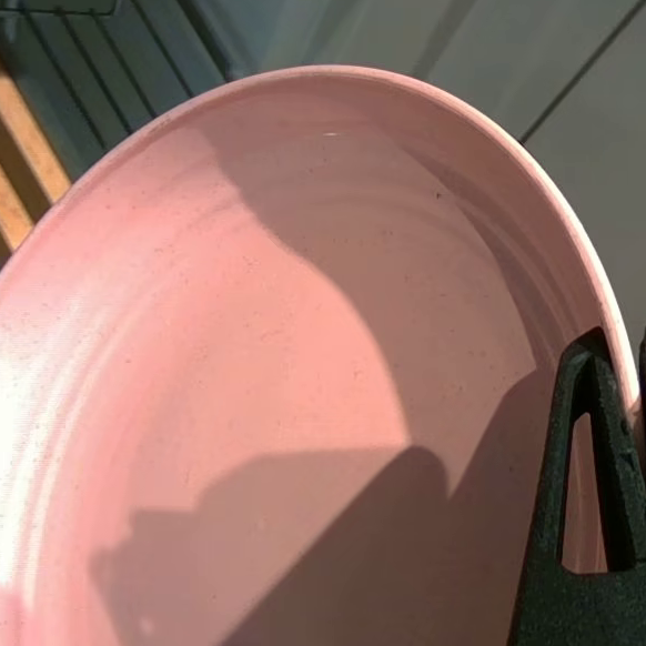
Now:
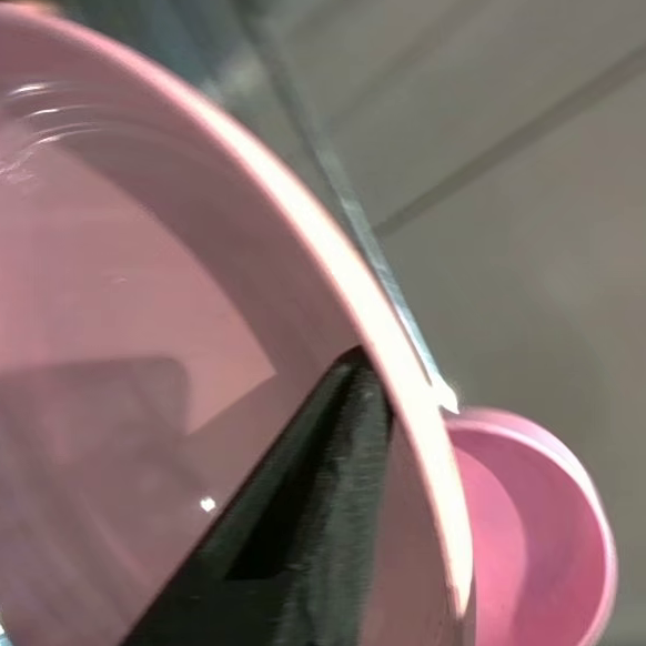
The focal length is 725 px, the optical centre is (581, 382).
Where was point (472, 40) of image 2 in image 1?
[452, 55]
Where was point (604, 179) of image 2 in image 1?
[593, 169]
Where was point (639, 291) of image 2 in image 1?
out of view
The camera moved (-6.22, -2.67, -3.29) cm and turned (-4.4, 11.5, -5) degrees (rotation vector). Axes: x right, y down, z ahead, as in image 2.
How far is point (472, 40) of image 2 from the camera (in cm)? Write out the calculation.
In image 1: (452, 55)
Lens distortion: small
Corrected for the turn = (452, 55) rotated by (4.4, -11.5, 5) degrees = (321, -53)
Shift in x = 321 - 472 = -151 px
Pixels from centre = 321 - 581 = -260 px
Depth = (focal length × move right - pixels from centre × move ahead) / shift = (725 × (-6.22) - (-260) × (-3.29)) / (-151) = (-4509.5 - 855.4) / (-151) = -5364.9 / (-151) = 35.5 cm
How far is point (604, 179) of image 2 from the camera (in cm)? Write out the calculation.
In image 1: (593, 169)
Lens distortion: small
Corrected for the turn = (593, 169) rotated by (4.4, -11.5, 5) degrees = (466, 99)
Shift in x = 466 - 604 = -138 px
Pixels from centre = 466 - 581 = -115 px
Depth = (focal length × move right - pixels from centre × move ahead) / shift = (725 × (-6.22) - (-115) × (-3.29)) / (-138) = (-4509.5 - 378.35) / (-138) = -4887.85 / (-138) = 35.4 cm
